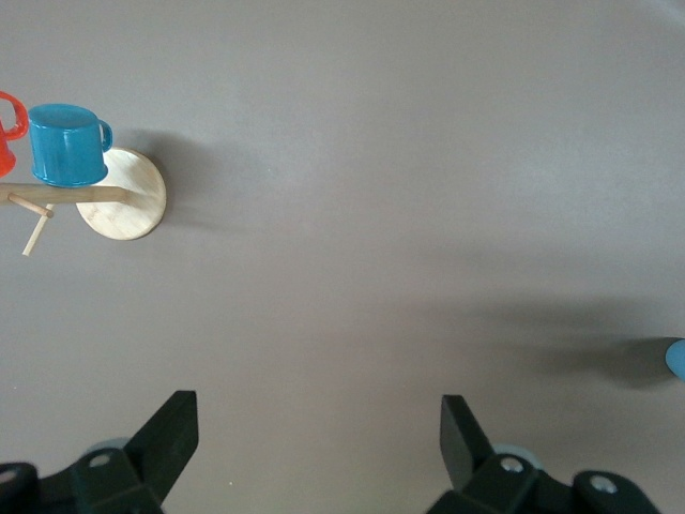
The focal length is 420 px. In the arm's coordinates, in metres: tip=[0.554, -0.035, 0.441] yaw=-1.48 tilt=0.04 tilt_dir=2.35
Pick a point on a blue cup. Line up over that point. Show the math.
Blue cup: pixel (67, 141)
Where the gripper would land: (348, 270)
Offset right in the picture ≈ -0.285 m
Offset up in the picture ≈ 0.161 m
Picture right, in the arm's axes = (cos(yaw), sin(yaw)) = (cos(-1.48), sin(-1.48)) = (0.091, -0.996)
Picture up, in the arm's axes = (-sin(yaw), cos(yaw)) = (0.996, 0.091)
Move = offset right * picture right + offset up * picture up = -0.285 * (0.091, -0.996) + 0.161 * (0.996, 0.091) = (0.134, 0.299) m
Goal = tip + move = (0.554, -0.035) + (0.134, 0.299) = (0.688, 0.264) m
Length of the move = sqrt(0.134^2 + 0.299^2) = 0.328 m
Lined up before moving (within 0.02 m)? 0.328 >= 0.02, so no
